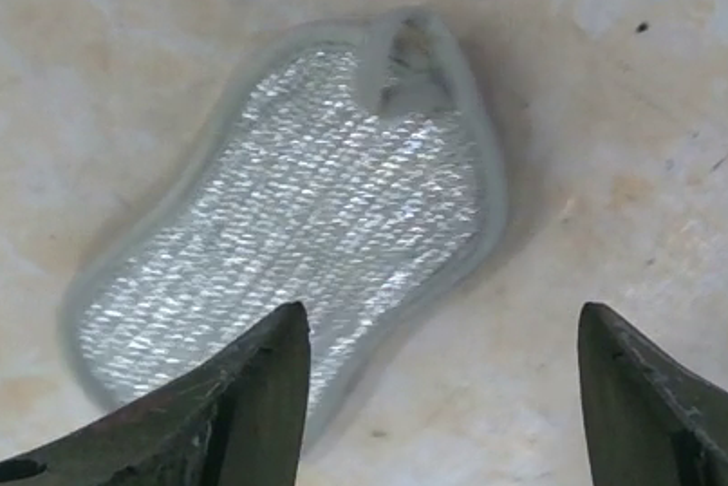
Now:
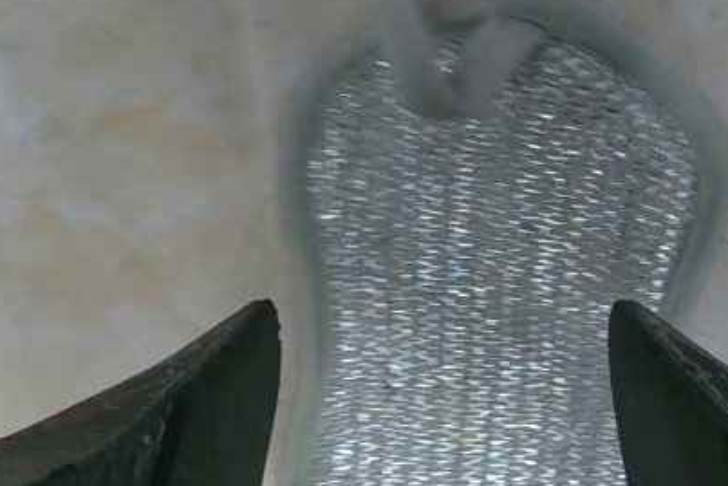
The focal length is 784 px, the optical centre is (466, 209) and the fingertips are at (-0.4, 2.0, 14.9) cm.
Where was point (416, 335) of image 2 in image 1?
[253, 222]
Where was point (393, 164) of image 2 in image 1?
[312, 112]
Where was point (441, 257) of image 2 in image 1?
[303, 183]
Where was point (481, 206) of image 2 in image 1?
[346, 175]
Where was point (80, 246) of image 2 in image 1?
[73, 13]
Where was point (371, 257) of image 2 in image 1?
[259, 157]
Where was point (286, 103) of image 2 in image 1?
[277, 31]
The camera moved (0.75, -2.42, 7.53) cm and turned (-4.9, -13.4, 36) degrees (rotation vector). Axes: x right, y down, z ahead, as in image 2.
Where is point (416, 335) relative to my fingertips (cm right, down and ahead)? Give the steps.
In image 1: (253, 222)
Lens distortion: small
Without the rotation = (253, 222) rotated by (4.9, 13.4, -36) degrees = (457, 223)
Parallax in y = 223 - 335 = -112 px
Pixels from centre = 223 - 209 = 14 px
Depth = (focal length × move down - pixels from centre × move ahead) / parallax = (784 × (-2.42) - 14 × 7.53) / (-112) = (-1897.28 - 105.42) / (-112) = -2002.7 / (-112) = 17.9 cm
Right of the camera = (x - centre x) × depth / focal length = (416 - 466) × 17.9 / 784 = -1.1 cm
Down from the camera = (y - centre y) × depth / focal length = (335 - 209) × 17.9 / 784 = 2.9 cm
Offset = (right, down, depth) - fingertips = (-1.1, 2.9, 17.9) - (-0.4, 2.0, 14.9) = (-0.7, 0.9, 3.0) cm
Would the fingertips close on that exact spot? no
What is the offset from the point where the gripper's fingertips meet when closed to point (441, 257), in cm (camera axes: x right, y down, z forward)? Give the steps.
In image 1: (303, 183)
Lens distortion: small
Without the rotation = (303, 183) rotated by (4.9, 13.4, -36) degrees = (472, 165)
Parallax in y = 165 - 257 = -92 px
Pixels from centre = 165 - 209 = -44 px
Depth = (focal length × move down - pixels from centre × move ahead) / parallax = (784 × (-2.42) - (-44) × 7.53) / (-92) = (-1897.28 - (-331.32)) / (-92) = -1565.96 / (-92) = 17.0 cm
Right of the camera = (x - centre x) × depth / focal length = (441 - 466) × 17.0 / 784 = -0.5 cm
Down from the camera = (y - centre y) × depth / focal length = (257 - 209) × 17.0 / 784 = 1.0 cm
Offset = (right, down, depth) - fingertips = (-0.5, 1.0, 17.0) - (-0.4, 2.0, 14.9) = (-0.1, -1.0, 2.1) cm
Would the fingertips close on that exact spot? no
